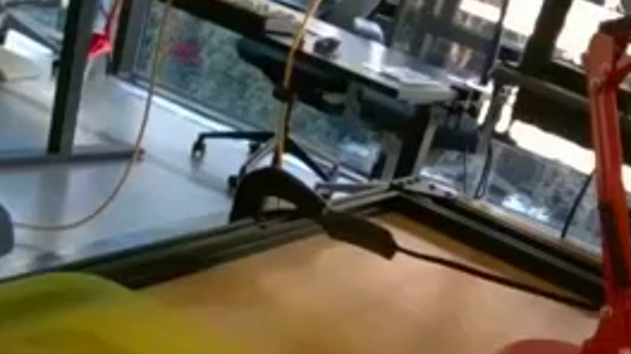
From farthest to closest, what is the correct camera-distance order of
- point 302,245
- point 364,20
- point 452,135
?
point 364,20
point 452,135
point 302,245

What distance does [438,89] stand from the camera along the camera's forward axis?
6.750 feet

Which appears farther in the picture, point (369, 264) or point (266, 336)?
point (369, 264)

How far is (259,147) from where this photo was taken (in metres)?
3.236

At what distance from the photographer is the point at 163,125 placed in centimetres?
351.7

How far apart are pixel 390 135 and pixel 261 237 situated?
5.649 ft

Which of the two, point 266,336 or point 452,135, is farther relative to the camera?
point 452,135

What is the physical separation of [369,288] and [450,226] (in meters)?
0.192

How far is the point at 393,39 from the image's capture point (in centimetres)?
277.8

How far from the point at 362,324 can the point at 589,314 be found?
0.266 m

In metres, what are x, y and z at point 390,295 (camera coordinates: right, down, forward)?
(0.059, 0.093, 0.608)

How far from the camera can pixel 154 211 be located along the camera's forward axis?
8.688 ft

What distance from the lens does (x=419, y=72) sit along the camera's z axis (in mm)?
2215

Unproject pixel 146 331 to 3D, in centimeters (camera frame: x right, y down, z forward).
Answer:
(-8.8, 8.4, 44.0)

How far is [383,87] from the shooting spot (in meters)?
1.921

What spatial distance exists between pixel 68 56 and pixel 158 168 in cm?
47.7

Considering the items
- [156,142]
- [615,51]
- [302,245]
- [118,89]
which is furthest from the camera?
[118,89]

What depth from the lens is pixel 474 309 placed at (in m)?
0.628

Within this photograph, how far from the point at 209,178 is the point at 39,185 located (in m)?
0.639

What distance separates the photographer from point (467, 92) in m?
2.245

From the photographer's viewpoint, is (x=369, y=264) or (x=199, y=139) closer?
(x=369, y=264)

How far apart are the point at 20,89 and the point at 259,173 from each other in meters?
2.974

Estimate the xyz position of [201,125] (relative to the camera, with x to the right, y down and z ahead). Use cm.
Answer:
(-46.1, -21.0, 356.8)
